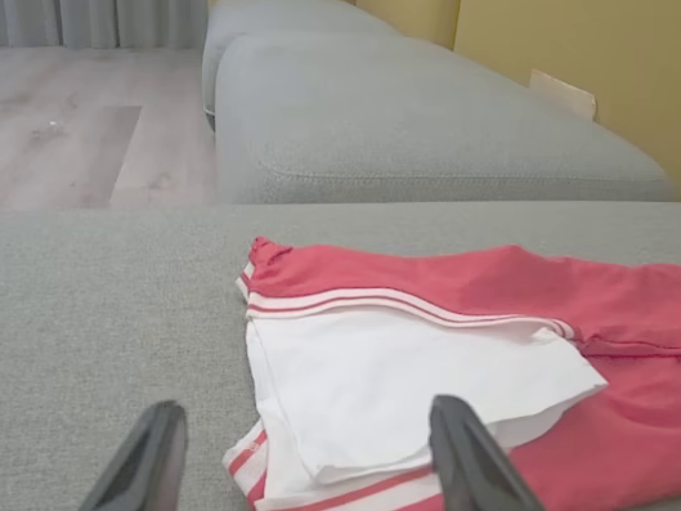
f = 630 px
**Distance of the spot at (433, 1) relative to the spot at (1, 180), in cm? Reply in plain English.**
roughly 123 cm

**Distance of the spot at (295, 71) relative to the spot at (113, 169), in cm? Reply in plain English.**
roughly 83 cm

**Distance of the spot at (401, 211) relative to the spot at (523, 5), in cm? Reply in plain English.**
roughly 104 cm

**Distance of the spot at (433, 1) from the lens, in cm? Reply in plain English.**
It's about 183 cm away.

